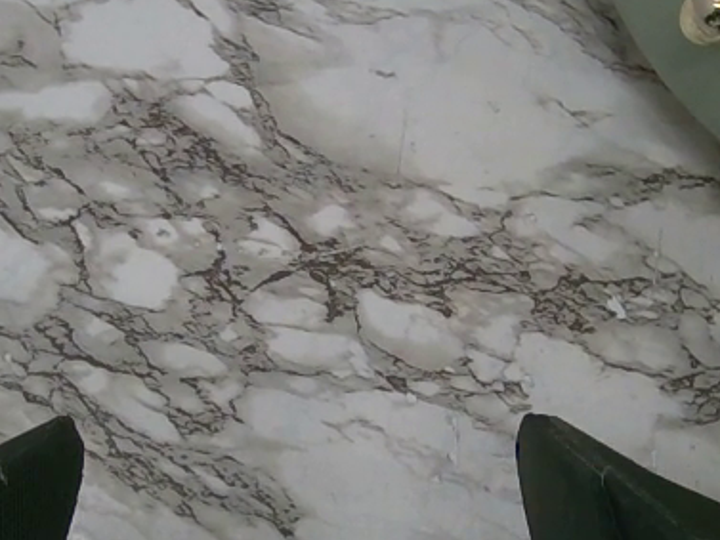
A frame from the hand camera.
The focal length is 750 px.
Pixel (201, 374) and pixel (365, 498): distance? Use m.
0.064 m
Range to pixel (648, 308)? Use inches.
11.3 in
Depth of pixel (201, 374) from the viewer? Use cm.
23.2 cm
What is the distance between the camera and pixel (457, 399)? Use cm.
25.0 cm
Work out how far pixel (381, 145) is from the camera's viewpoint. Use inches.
11.3 in
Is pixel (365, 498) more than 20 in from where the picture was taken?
no
